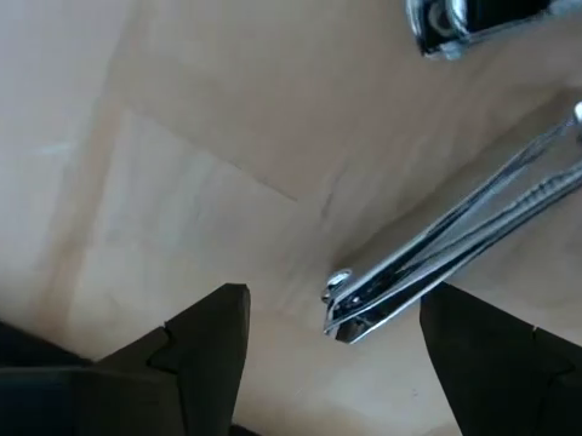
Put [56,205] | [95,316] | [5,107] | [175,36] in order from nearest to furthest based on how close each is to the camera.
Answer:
[175,36] → [5,107] → [56,205] → [95,316]

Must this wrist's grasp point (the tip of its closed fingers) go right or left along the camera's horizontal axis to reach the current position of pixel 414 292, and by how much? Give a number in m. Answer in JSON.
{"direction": "right", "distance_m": 0.025}

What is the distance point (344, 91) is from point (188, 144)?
4.4 cm

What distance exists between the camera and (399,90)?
3.42 inches

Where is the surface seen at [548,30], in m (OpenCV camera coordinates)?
(0.050, -0.036, 0.075)

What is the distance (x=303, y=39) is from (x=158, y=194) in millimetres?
63

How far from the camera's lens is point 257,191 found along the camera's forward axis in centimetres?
11.1

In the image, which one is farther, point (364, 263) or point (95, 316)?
point (95, 316)

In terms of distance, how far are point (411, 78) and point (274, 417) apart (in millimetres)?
173

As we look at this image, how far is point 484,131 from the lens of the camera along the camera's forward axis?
8.9cm

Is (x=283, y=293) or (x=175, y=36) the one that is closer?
(x=175, y=36)

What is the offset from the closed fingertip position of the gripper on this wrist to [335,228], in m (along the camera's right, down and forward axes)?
(0.001, -0.017, 0.005)

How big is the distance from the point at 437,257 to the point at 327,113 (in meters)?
0.05

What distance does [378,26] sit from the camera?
80 millimetres

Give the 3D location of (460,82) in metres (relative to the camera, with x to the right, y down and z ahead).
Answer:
(0.036, -0.029, 0.083)

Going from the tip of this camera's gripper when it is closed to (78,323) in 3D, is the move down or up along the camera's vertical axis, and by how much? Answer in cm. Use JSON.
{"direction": "down", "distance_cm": 2.5}

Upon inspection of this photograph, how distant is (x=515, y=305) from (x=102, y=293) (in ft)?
0.49

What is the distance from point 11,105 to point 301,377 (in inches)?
5.55

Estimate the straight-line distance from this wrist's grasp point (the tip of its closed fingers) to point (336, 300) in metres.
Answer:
0.02

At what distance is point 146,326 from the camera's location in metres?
0.16

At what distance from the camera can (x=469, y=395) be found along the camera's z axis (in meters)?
0.08

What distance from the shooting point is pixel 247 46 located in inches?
3.43

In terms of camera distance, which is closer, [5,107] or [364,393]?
[5,107]

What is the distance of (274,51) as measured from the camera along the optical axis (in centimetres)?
8.7

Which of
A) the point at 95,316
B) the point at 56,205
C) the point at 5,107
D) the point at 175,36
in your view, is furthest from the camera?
the point at 95,316

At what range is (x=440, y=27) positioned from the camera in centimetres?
7.7

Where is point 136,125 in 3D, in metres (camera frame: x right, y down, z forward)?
(-0.041, -0.025, 0.105)
